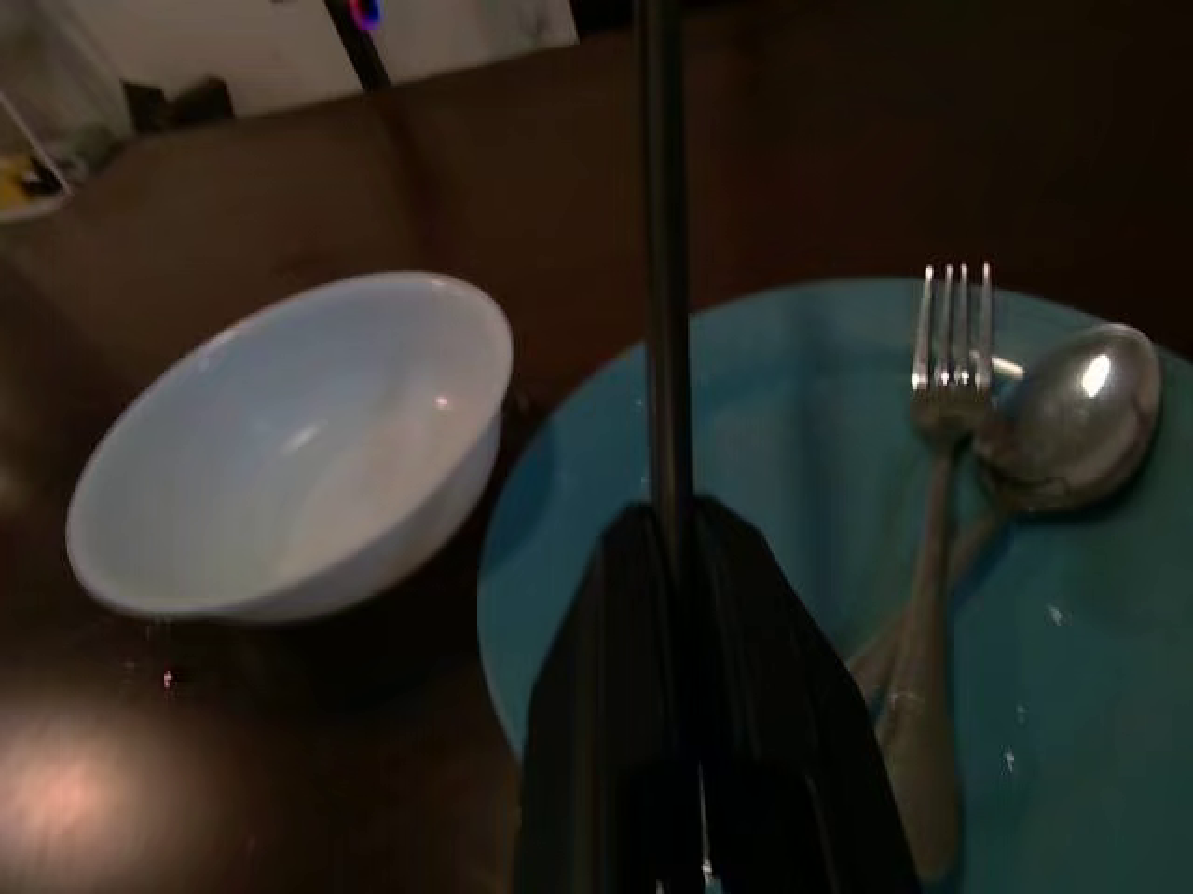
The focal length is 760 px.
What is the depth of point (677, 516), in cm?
9.7
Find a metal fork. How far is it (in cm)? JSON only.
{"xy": [940, 466], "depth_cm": 20.1}
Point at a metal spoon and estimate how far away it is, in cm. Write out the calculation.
Position in the image: (1061, 419)
Opposite edges: (1009, 392), (1076, 509)
Apparent size = √((1076 - 1009)² + (509 - 392)²) = 135 px
Physical size ≈ 3.6 cm
Distance from the camera = focal length × physical size / apparent size = 760 × 3.6 / 135 = 20.3 cm
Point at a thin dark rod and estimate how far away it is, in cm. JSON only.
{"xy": [662, 244], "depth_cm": 10.2}
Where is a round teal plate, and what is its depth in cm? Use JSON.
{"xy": [783, 427], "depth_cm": 22.3}
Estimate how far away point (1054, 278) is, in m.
0.247
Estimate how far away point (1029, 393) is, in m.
0.198
